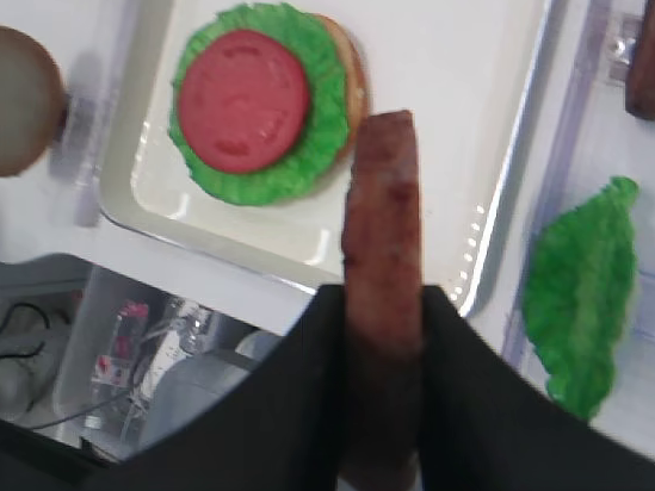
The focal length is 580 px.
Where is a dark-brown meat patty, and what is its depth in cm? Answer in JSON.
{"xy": [383, 210], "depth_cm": 10.2}
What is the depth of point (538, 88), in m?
0.326
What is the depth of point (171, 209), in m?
0.392
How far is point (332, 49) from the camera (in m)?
0.337
